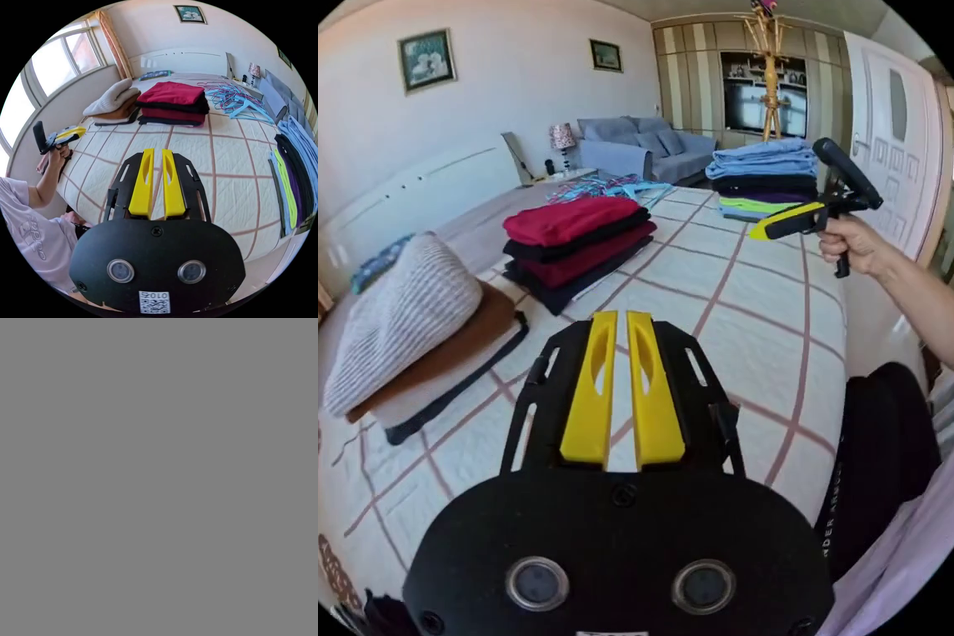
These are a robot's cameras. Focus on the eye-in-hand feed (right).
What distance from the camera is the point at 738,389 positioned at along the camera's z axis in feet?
1.03

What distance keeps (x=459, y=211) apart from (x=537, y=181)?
77.5 cm

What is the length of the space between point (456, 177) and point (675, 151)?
9.001 feet

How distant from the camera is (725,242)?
629mm

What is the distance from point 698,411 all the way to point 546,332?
0.40 meters

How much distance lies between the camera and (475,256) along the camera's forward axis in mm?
754

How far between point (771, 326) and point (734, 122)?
3907mm

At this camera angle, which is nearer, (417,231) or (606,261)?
(606,261)

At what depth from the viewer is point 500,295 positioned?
1.175 feet

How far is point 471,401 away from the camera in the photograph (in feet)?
1.06

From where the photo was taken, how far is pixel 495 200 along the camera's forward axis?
1481 millimetres

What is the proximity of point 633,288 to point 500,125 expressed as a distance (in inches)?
86.71

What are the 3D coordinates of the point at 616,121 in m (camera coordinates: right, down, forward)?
(-0.166, -2.291, 2.155)

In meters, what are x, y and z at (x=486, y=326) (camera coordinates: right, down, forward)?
(-0.242, 0.014, 0.330)

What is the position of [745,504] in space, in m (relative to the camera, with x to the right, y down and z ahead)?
(0.029, 0.046, 0.044)

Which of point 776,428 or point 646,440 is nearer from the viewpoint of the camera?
point 646,440

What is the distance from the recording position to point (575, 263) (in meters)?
0.46

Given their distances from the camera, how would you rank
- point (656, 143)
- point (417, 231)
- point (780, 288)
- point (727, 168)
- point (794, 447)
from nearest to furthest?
point (794, 447), point (780, 288), point (727, 168), point (417, 231), point (656, 143)

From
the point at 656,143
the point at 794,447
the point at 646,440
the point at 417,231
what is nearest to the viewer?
the point at 646,440

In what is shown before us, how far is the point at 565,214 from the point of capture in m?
0.48

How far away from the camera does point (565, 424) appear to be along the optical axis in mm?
69

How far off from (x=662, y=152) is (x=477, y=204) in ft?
7.67

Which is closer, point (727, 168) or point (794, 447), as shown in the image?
point (794, 447)
